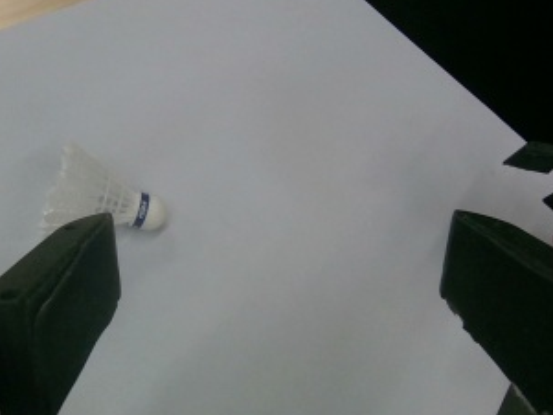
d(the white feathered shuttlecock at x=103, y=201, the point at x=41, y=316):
20 cm
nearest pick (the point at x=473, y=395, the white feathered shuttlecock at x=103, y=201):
the white feathered shuttlecock at x=103, y=201
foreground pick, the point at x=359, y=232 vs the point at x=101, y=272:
the point at x=101, y=272
